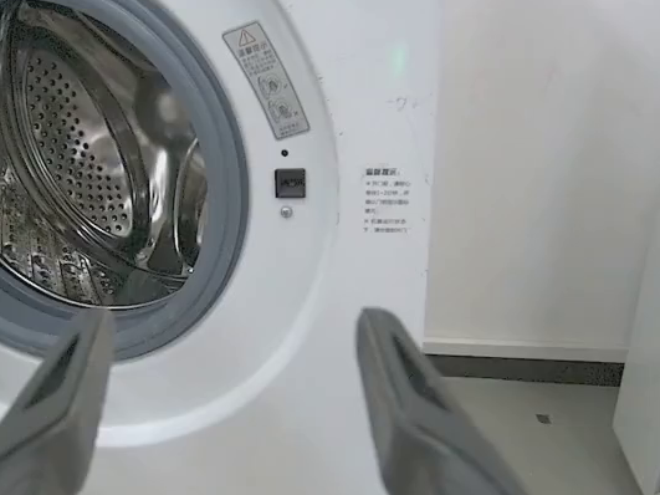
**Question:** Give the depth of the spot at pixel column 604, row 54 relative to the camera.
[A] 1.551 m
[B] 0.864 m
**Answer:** [B]

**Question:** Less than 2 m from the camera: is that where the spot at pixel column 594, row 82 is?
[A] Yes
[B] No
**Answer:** [A]

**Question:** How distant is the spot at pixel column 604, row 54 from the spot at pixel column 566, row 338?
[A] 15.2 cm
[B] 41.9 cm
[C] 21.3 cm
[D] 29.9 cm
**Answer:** [B]

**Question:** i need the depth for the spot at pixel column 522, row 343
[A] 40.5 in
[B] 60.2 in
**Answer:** [A]

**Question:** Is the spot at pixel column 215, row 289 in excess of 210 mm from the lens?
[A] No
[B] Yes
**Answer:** [B]

